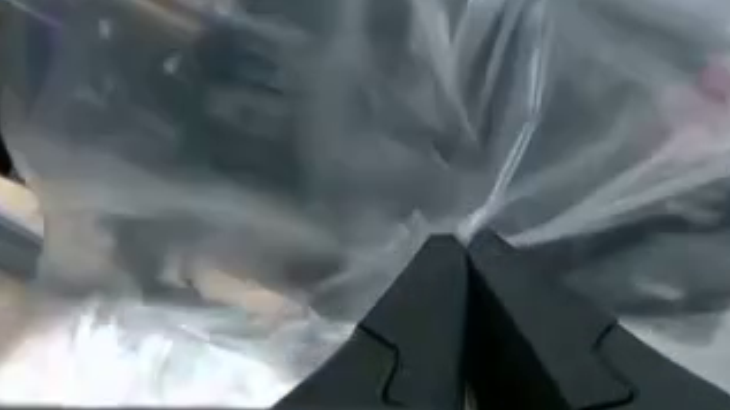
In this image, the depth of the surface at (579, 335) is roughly 7.3 cm.
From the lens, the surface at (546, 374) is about 6.7 cm away.
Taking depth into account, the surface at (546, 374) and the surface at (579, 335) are 0.8 cm apart.
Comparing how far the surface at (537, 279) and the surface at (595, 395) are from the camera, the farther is the surface at (537, 279).
